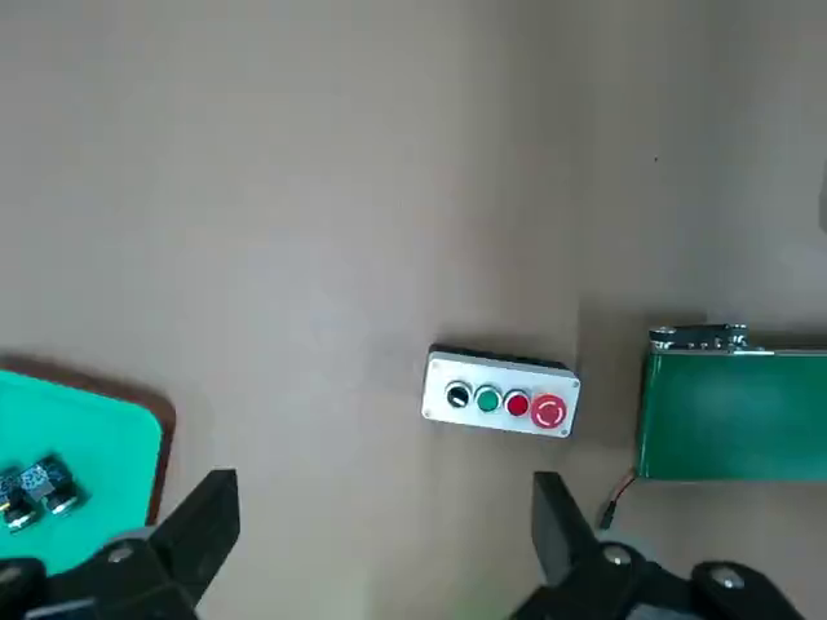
[INFO] TCP to the control box at 503,393 along tool axis: 39.4 cm
[INFO] the control box at 503,393 left-right offset: Right by 9.8 cm
